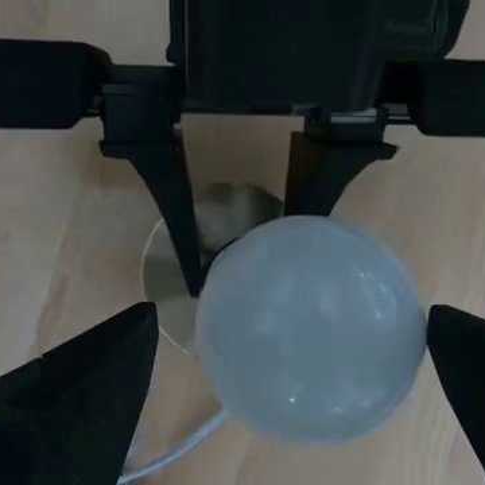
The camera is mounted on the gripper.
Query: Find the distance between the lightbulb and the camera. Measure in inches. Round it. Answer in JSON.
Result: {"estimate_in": 4}
